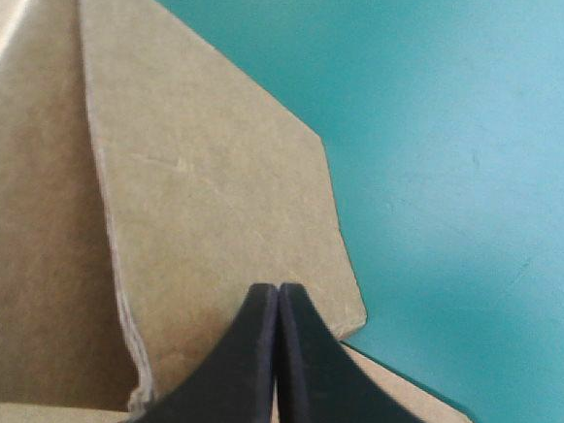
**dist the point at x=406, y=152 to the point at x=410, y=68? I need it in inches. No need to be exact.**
2 in

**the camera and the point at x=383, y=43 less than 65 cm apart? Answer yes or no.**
yes

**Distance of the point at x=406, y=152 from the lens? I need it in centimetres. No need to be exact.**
25 cm

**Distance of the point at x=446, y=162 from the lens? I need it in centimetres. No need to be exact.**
25 cm

